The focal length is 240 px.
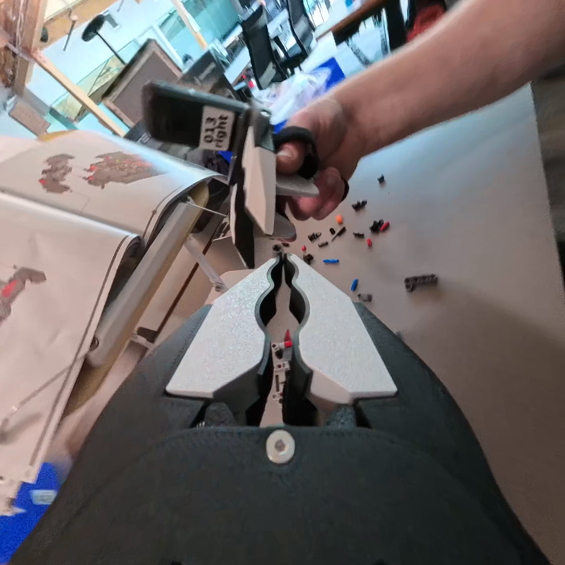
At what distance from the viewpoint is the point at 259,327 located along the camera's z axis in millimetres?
83

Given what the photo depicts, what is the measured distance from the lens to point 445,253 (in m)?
0.266

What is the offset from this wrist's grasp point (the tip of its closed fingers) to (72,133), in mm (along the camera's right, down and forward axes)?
(-284, -186, 169)

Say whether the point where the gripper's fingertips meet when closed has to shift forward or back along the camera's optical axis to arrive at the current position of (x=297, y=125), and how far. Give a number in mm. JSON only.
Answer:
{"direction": "forward", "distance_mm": 56}

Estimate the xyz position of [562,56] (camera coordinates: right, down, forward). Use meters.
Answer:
(0.271, -0.220, 0.230)

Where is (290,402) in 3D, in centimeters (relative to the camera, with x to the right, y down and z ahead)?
(0.9, 12.7, 25.1)

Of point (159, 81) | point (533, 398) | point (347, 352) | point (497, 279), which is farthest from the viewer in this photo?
point (159, 81)

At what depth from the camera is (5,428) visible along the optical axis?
0.604ft

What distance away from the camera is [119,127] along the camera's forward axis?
4867 millimetres

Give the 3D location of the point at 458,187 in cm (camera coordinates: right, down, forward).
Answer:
(22.4, -12.1, 30.1)

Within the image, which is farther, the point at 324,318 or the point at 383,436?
the point at 324,318

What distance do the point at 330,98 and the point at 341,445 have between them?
11.10 inches

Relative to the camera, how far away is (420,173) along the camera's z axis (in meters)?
0.348

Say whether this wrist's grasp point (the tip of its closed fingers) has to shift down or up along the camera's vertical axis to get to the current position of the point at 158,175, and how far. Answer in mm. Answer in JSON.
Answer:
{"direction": "up", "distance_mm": 120}

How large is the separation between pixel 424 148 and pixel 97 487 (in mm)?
483

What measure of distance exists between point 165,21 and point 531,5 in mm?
7269

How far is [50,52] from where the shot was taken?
4498 mm

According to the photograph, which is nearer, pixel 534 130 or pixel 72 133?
pixel 534 130

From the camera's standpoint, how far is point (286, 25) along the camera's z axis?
2.806 m

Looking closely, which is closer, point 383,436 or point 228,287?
point 383,436

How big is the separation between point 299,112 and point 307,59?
11.644ft

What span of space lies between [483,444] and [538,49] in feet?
1.147

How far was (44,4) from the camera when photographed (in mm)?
3781

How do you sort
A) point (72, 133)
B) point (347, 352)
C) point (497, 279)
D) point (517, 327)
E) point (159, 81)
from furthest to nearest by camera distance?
point (159, 81) > point (72, 133) > point (497, 279) > point (517, 327) > point (347, 352)

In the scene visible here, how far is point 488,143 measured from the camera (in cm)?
31.1

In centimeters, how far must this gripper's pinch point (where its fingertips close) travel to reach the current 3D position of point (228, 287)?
31.8

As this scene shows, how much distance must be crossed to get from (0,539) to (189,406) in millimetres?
433
